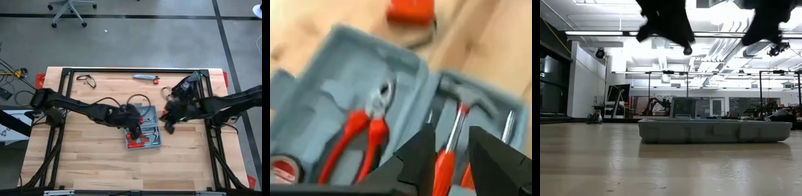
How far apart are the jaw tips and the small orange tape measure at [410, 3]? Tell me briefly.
Close to 10.1 inches.
